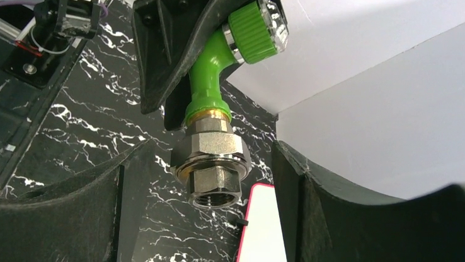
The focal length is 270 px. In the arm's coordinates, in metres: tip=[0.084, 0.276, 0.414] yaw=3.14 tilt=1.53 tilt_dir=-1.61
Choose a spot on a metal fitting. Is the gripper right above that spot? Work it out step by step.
Metal fitting: at (210, 158)
Spot straight below the gripper: (211, 145)
Offset right in the picture ≈ -0.011 m
Offset up in the picture ≈ -0.016 m
Picture right, in the arm's axes = (cos(yaw), sin(yaw)) = (cos(3.14), sin(3.14)) = (-1.000, 0.002)
Picture up, in the arm's axes = (-sin(yaw), cos(yaw)) = (-0.002, -1.000)
Move = offset right · picture right + offset up · picture up = -0.011 · (-1.000, 0.002) + (-0.016) · (-0.002, -1.000) = (0.011, 0.016) m
Target = tip + move = (0.084, 0.276) + (0.011, 0.016) = (0.095, 0.292) m
Distance to move = √(0.011² + 0.016²) = 0.019 m
Lined up (within 0.02 m)? 0.019 < 0.02, so yes
